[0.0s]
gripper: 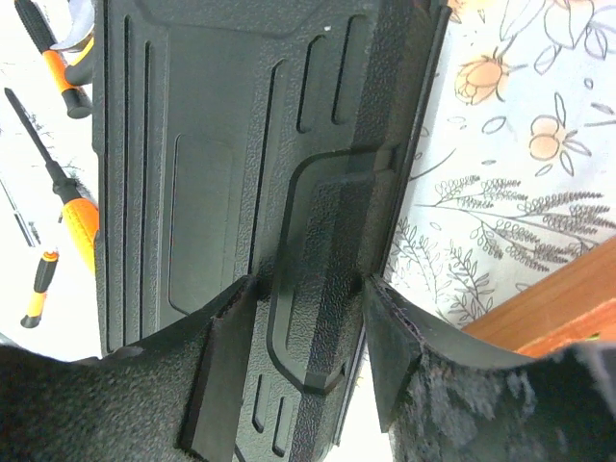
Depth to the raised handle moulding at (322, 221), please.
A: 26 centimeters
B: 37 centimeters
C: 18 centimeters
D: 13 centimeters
D
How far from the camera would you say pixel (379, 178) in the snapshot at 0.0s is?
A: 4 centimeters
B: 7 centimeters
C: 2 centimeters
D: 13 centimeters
D
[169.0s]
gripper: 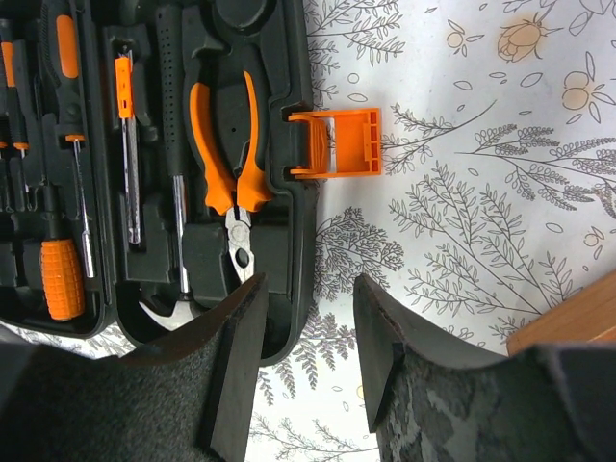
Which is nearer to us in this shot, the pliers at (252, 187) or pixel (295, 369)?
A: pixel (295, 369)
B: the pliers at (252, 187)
B
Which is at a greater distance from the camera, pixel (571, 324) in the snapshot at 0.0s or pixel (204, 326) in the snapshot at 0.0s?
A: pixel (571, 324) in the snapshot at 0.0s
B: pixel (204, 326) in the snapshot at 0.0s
A
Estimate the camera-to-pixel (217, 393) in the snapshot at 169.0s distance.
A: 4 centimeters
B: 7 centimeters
B
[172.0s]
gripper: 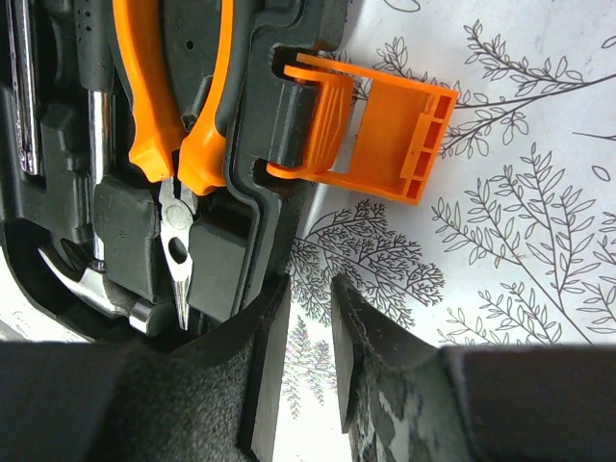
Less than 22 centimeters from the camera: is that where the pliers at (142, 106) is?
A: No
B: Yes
B
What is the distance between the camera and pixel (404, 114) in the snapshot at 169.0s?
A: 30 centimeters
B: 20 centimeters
B
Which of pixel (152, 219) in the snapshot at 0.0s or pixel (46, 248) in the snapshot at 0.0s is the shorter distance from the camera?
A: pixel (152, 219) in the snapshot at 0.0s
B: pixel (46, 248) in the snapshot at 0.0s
A
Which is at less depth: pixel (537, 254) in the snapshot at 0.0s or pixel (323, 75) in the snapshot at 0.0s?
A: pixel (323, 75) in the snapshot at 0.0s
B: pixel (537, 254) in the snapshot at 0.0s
A
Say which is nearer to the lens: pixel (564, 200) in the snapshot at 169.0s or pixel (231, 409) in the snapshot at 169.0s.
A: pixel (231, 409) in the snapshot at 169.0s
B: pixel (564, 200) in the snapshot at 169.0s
A
